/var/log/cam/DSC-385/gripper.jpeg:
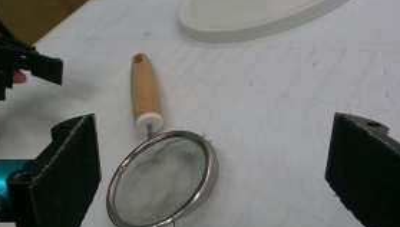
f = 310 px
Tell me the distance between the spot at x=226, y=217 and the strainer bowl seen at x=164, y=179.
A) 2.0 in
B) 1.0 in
A) 2.0 in
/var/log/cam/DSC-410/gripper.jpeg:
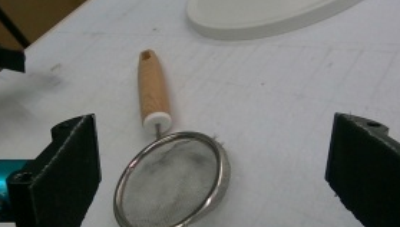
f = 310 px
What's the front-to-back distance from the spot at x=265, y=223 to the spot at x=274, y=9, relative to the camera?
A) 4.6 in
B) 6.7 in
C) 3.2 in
A) 4.6 in
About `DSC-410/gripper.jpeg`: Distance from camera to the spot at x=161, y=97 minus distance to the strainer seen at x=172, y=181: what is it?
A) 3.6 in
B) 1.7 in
B) 1.7 in
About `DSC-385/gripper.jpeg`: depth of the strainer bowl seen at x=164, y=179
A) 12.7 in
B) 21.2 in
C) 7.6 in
C) 7.6 in
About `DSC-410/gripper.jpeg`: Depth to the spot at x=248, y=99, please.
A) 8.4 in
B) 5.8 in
A) 8.4 in
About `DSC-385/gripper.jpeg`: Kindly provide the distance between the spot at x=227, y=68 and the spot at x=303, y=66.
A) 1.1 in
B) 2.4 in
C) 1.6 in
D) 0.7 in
B) 2.4 in
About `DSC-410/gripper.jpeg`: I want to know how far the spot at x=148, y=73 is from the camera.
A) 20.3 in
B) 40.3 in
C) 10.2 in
C) 10.2 in
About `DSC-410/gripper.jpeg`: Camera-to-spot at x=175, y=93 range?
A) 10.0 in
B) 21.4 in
A) 10.0 in
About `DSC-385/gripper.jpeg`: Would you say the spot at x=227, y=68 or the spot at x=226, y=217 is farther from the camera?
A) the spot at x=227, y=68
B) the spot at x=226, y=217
A) the spot at x=227, y=68
